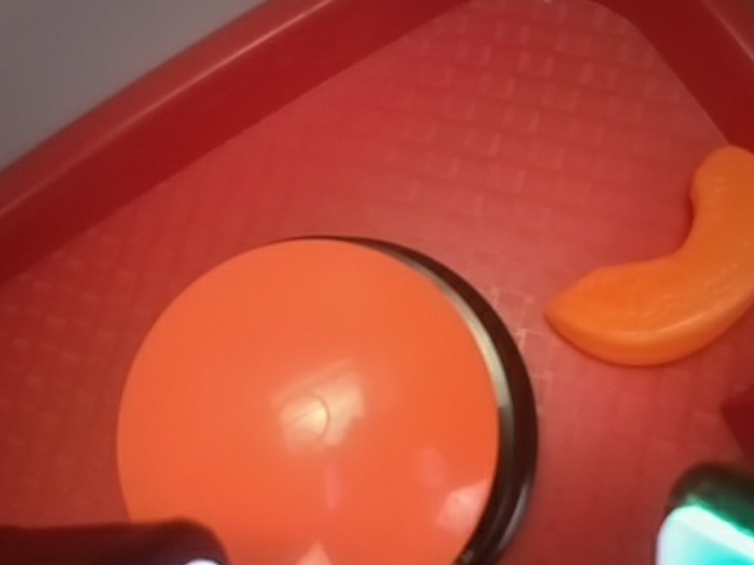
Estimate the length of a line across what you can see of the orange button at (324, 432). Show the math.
Physical size ≈ 6.9 cm
Edges: (179, 298), (459, 557)
Apparent size = √((459 − 179)² + (557 − 298)²) = 381 px
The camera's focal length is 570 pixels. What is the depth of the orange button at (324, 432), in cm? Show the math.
Distance from the camera = focal length × physical size ÷ apparent size = 570 × 6.9 ÷ 381 = 10.3 cm
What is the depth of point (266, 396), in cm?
9.9
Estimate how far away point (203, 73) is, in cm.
13.5
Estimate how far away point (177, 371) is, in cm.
10.2
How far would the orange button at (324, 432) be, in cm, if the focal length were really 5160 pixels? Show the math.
Distance from the camera = focal length × physical size ÷ apparent size = 5160 × 6.9 ÷ 381 = 93.4 cm
